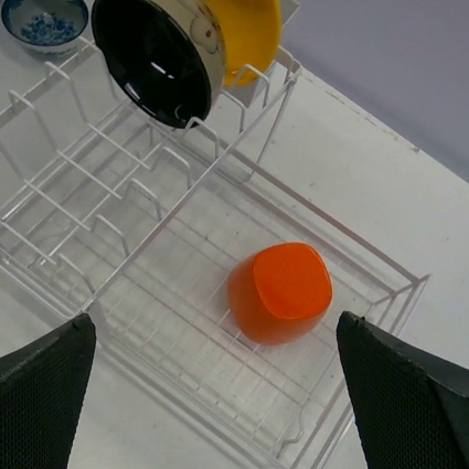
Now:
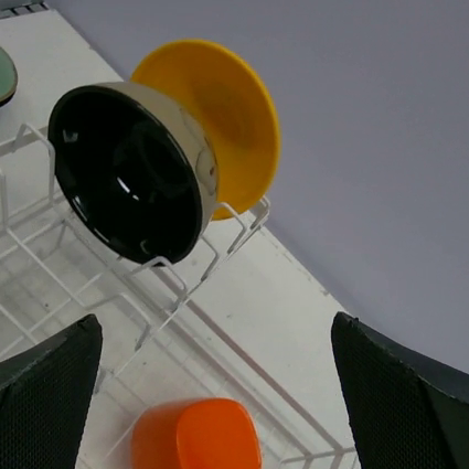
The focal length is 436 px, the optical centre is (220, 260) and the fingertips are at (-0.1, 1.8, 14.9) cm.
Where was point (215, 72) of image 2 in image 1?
out of view
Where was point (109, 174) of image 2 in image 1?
[146, 62]
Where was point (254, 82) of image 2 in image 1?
out of view
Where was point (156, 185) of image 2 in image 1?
[185, 63]
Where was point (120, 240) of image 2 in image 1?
[166, 112]
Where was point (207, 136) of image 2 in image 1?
[201, 5]
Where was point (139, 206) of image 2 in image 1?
[175, 83]
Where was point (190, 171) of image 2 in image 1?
[187, 37]
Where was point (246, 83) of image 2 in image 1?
out of view
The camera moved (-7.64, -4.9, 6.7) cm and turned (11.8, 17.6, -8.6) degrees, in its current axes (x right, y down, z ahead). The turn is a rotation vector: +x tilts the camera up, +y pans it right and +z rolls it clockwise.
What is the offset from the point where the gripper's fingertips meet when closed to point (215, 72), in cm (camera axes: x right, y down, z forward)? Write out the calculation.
In image 1: out of view, so can't triangulate
Depth by eye ≈ 28.8 cm
Right of the camera = (x - centre x) × depth / focal length = (215 - 220) × 28.8 / 436 = -0.3 cm
Down from the camera = (y - centre y) × depth / focal length = (72 - 260) × 28.8 / 436 = -12.4 cm
From the fingertips = (right, down, depth) - fingertips = (-0.3, -12.4, 28.8) - (-0.1, 1.8, 14.9) = (-0.2, -14.2, 13.9) cm
Would the fingertips close on that exact spot? no
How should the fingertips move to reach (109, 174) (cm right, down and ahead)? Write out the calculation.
In image 1: (146, 62)
Lens distortion: small
Without the rotation = (146, 62) rotated by (-11.8, -17.6, 8.6) degrees = (33, 131)
Shift in x = 33 - 109 = -76 px
Pixels from centre = 33 - 220 = -187 px
Depth = (focal length × move right - pixels from centre × move ahead) / shift = (436 × (-7.64) - (-187) × 6.7) / (-76) = (-3331.04 - (-1252.9)) / (-76) = -2078.14 / (-76) = 27.3 cm
Right of the camera = (x - centre x) × depth / focal length = (109 - 220) × 27.3 / 436 = -7.0 cm
Down from the camera = (y - centre y) × depth / focal length = (174 - 260) × 27.3 / 436 = -5.4 cm
From the fingertips = (right, down, depth) - fingertips = (-7.0, -5.4, 27.3) - (-0.1, 1.8, 14.9) = (-6.9, -7.2, 12.4) cm
Would the fingertips close on that exact spot? no
